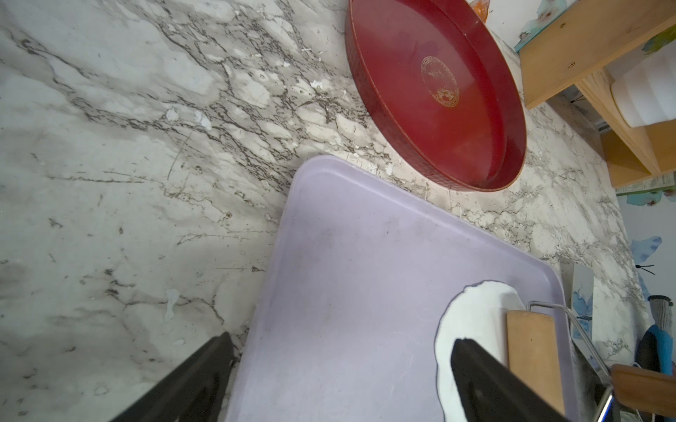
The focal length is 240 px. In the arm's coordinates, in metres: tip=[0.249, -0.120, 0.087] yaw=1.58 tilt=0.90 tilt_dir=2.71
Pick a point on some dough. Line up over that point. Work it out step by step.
Dough: at (473, 318)
Spot straight below the gripper: (287, 329)
Offset right in the picture ≈ 0.188 m
Offset up in the picture ≈ 0.000 m
Picture right, in the arm's axes = (cos(yaw), sin(yaw)) = (cos(1.58), sin(1.58)) = (-0.009, 1.000)
Picture up, in the arm's axes = (-sin(yaw), cos(yaw)) = (-1.000, -0.009)
Move = offset right * picture right + offset up * picture up = 0.188 * (-0.009, 1.000) + 0.000 * (-1.000, -0.009) = (-0.002, 0.188) m
Target = tip + move = (0.249, -0.120) + (-0.002, 0.188) = (0.247, 0.068) m
Length of the move = sqrt((-0.002)^2 + 0.188^2) = 0.188 m
Lined up before the move (within 0.02 m)? 0.188 >= 0.02, so no
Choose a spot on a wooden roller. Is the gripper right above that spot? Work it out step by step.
Wooden roller: at (531, 330)
Spot straight below the gripper: (287, 329)
Offset right in the picture ≈ 0.242 m
Offset up in the picture ≈ -0.010 m
Picture right, in the arm's axes = (cos(yaw), sin(yaw)) = (cos(1.58), sin(1.58)) = (-0.009, 1.000)
Picture up, in the arm's axes = (-sin(yaw), cos(yaw)) = (-1.000, -0.009)
Move = offset right * picture right + offset up * picture up = 0.242 * (-0.009, 1.000) + (-0.010) * (-1.000, -0.009) = (0.008, 0.242) m
Target = tip + move = (0.249, -0.120) + (0.008, 0.242) = (0.257, 0.122) m
Length of the move = sqrt(0.008^2 + 0.242^2) = 0.242 m
Lined up (within 0.02 m)? 0.242 >= 0.02, so no
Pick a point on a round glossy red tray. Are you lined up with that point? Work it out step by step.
Round glossy red tray: at (430, 71)
Spot straight below the gripper: (287, 329)
Offset right in the picture ≈ 0.166 m
Offset up in the picture ≈ 0.281 m
Picture right, in the arm's axes = (cos(yaw), sin(yaw)) = (cos(1.58), sin(1.58)) = (-0.009, 1.000)
Picture up, in the arm's axes = (-sin(yaw), cos(yaw)) = (-1.000, -0.009)
Move = offset right * picture right + offset up * picture up = 0.166 * (-0.009, 1.000) + 0.281 * (-1.000, -0.009) = (-0.282, 0.163) m
Target = tip + move = (0.249, -0.120) + (-0.282, 0.163) = (-0.033, 0.043) m
Length of the move = sqrt((-0.282)^2 + 0.163^2) = 0.326 m
Lined up (within 0.02 m)? 0.326 >= 0.02, so no
